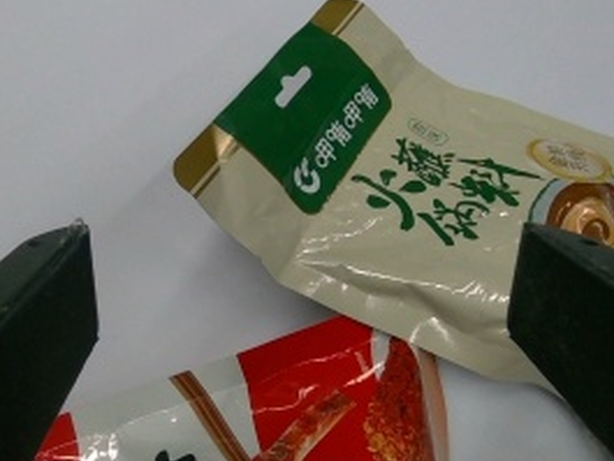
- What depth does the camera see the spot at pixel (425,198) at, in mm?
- ~189 millimeters
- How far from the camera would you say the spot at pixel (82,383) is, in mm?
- ~170 millimeters
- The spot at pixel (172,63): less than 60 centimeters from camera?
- yes
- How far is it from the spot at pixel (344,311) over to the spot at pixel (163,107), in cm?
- ~13 centimeters
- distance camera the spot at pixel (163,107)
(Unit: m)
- ~0.23 meters
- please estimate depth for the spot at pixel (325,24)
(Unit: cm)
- ~21 centimeters
